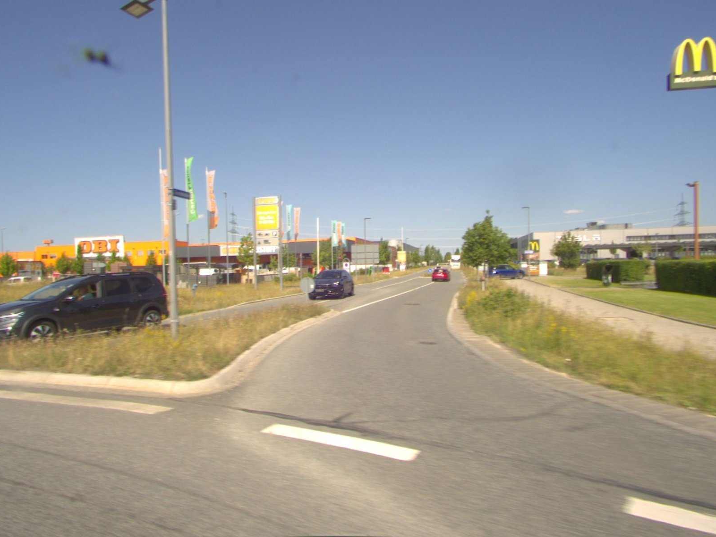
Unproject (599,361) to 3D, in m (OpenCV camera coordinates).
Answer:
(4.03, 1.50, 7.56)

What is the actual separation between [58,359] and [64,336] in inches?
56.3

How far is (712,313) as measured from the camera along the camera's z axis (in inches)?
536

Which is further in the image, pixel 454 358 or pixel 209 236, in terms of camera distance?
pixel 209 236

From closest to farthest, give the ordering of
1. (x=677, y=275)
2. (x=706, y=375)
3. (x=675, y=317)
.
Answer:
(x=706, y=375)
(x=675, y=317)
(x=677, y=275)

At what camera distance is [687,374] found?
593 cm

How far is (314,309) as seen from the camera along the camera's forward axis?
14625mm

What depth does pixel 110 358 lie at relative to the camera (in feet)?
21.2

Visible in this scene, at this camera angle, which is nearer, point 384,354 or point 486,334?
point 384,354

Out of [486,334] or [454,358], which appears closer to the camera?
[454,358]

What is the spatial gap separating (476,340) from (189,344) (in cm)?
668

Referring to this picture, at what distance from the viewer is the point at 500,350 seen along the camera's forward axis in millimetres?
9348

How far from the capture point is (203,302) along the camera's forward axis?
24408 mm

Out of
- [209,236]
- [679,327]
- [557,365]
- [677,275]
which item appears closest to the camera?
[557,365]

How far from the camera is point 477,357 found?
28.1 ft

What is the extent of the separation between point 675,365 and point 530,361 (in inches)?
87.9

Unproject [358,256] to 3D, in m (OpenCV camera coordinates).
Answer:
(0.02, -1.53, 57.61)

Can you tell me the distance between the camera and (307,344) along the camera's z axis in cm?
953

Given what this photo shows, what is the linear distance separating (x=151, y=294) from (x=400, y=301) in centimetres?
1335

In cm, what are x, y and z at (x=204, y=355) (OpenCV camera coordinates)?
(-243, 131, 679)

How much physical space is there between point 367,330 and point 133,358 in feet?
21.7

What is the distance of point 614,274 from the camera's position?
114 feet

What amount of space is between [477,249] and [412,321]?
54.6 ft
